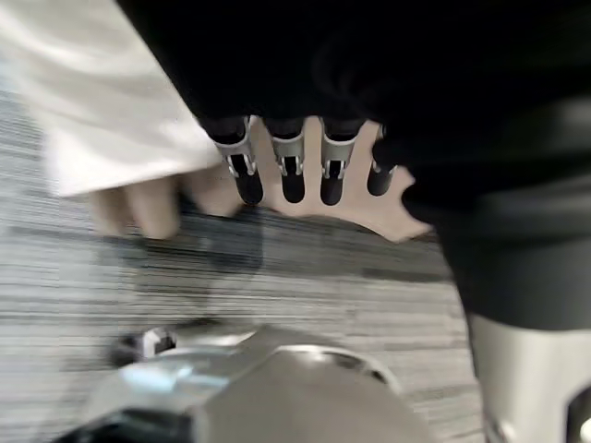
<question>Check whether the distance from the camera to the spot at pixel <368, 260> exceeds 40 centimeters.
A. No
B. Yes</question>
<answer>B.</answer>
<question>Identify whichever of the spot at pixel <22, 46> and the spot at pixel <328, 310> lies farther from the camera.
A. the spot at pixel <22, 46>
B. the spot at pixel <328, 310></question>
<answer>B.</answer>
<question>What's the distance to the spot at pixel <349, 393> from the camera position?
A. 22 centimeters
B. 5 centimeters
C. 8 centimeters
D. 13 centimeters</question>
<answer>A.</answer>
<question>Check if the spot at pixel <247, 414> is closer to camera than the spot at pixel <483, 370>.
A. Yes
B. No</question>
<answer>B.</answer>
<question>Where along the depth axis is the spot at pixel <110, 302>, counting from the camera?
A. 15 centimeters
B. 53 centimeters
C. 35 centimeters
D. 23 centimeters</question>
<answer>B.</answer>
